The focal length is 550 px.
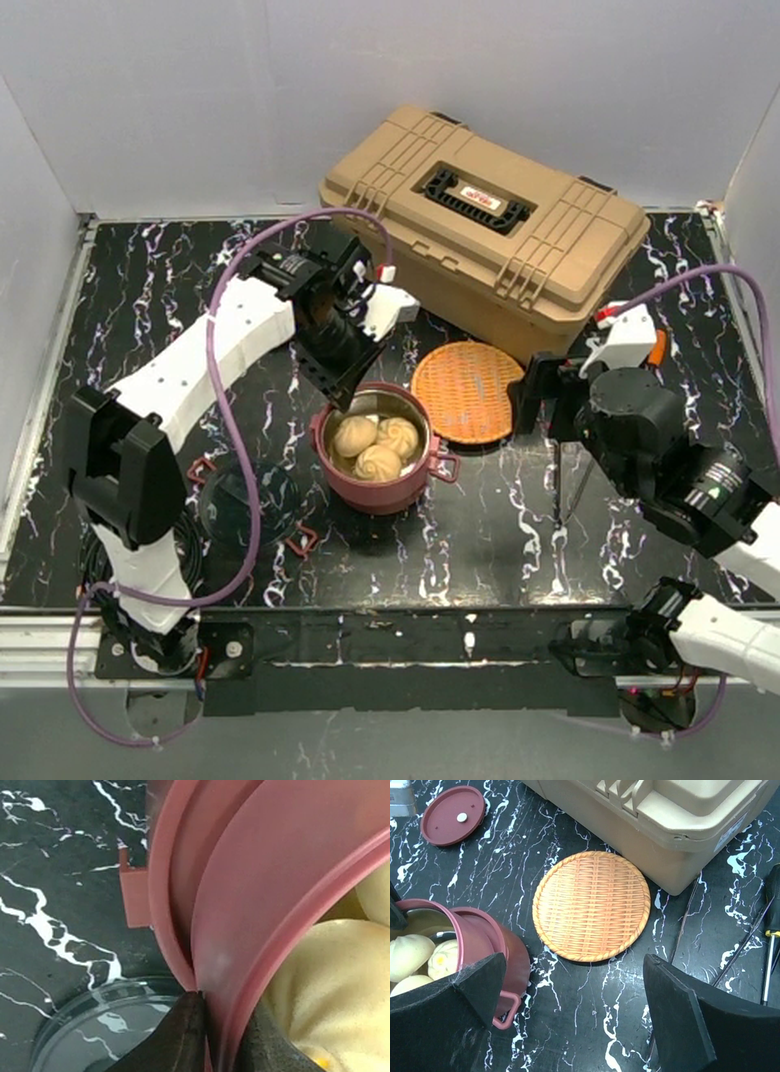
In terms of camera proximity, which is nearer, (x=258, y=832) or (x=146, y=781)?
(x=258, y=832)

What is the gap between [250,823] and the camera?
0.444ft

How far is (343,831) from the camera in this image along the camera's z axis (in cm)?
10.6

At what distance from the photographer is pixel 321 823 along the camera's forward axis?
112mm

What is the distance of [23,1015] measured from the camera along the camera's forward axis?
31.4 centimetres

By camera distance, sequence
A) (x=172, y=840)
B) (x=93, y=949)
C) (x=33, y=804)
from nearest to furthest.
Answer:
1. (x=172, y=840)
2. (x=33, y=804)
3. (x=93, y=949)

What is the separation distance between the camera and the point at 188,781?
0.510 feet

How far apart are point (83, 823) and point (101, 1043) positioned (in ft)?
0.446

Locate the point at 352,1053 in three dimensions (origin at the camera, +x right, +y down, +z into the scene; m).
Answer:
(0.041, 0.033, 0.140)

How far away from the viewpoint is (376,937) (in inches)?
5.63

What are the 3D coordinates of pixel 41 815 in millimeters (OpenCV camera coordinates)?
(-70, -51, 257)

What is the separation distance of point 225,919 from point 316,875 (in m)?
0.030

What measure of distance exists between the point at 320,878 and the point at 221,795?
0.195ft

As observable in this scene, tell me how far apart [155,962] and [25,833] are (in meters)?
0.095

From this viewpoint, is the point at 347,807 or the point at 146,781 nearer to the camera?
the point at 347,807

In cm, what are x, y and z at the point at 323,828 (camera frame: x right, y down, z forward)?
(2.6, -2.0, 11.1)

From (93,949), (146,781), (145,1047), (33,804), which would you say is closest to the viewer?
(145,1047)

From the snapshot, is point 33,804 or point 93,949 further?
point 93,949

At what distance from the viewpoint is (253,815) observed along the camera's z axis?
13.6 centimetres

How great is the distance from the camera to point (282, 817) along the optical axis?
0.125 m

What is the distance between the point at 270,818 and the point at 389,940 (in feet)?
0.153

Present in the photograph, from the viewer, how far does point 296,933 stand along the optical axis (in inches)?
4.13

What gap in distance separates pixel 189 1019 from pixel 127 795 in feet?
0.532
